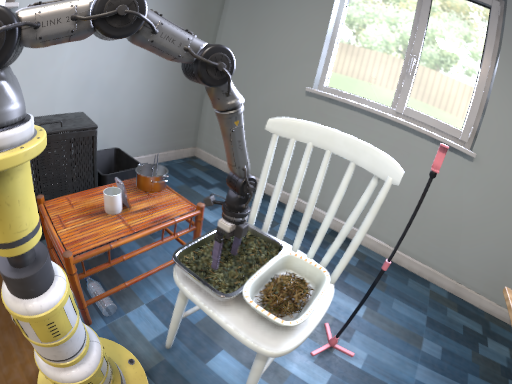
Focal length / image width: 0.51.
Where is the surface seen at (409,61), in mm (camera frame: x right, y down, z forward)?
(1055, -897, 1444)

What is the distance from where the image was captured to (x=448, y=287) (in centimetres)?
152.8

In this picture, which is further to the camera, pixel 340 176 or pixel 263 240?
pixel 340 176

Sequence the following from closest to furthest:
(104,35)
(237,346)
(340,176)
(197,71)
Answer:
(104,35) < (197,71) < (237,346) < (340,176)

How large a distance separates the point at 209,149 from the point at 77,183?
157.6cm

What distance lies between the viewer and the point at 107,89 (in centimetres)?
168.2

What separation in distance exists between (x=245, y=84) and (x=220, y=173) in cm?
87.3

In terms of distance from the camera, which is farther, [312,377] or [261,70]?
[261,70]

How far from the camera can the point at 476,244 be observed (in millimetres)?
1370

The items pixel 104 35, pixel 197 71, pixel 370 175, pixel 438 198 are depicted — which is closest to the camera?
pixel 104 35

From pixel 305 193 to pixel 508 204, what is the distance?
159.1 centimetres

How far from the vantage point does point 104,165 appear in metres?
1.716

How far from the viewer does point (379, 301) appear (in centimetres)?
136.6

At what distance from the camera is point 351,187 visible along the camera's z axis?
187.9 cm

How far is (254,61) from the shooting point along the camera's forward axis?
209.7 centimetres

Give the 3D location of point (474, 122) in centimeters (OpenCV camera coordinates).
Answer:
(144.7, -46.0, 128.2)

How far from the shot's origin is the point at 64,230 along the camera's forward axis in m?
0.801

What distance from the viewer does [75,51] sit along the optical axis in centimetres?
133.1

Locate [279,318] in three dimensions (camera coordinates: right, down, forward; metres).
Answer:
(0.060, 0.323, 0.618)

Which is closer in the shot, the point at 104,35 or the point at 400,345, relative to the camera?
the point at 104,35

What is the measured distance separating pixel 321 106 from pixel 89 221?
1.683m

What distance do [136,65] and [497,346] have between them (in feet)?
11.131

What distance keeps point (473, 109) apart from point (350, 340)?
1.609 metres
